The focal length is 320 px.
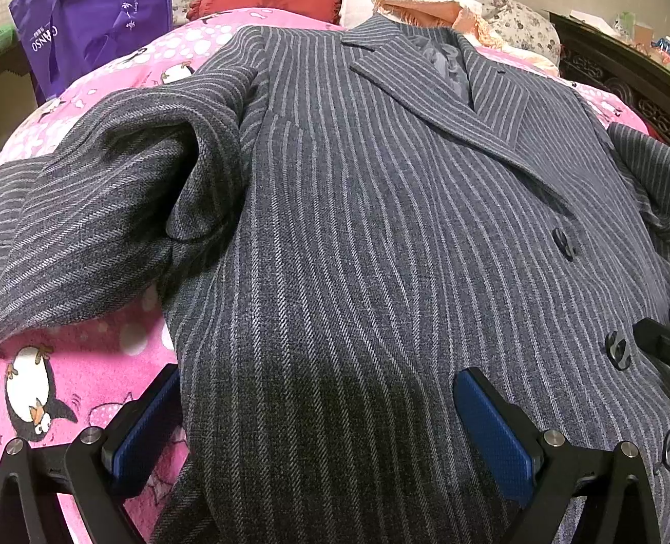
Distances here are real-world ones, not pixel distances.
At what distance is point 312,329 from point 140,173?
0.246 ft

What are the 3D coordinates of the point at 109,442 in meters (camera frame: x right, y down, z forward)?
(-0.057, 0.043, 0.057)

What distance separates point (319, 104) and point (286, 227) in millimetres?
115

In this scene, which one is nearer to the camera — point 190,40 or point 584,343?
point 584,343

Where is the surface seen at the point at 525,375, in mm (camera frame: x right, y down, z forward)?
(71, 37, 98)

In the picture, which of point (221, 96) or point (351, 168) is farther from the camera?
point (351, 168)

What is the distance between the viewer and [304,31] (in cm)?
23.6

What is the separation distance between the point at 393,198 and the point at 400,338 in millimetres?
74

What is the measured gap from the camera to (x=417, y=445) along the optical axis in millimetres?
85

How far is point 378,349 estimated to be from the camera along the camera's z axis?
0.099 meters

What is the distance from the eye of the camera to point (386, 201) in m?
0.147

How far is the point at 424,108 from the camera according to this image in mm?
203

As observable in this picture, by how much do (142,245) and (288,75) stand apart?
6.86 inches

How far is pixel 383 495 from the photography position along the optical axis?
73mm

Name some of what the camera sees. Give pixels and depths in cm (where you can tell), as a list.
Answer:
- purple bag [90, 17]
- pink penguin-print blanket [69, 339]: 9.9 cm
- grey pinstriped jacket [352, 257]: 12.1 cm

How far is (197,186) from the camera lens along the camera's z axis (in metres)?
0.096

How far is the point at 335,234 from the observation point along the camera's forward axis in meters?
0.126

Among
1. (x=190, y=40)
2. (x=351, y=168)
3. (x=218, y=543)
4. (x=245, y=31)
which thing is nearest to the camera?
(x=218, y=543)
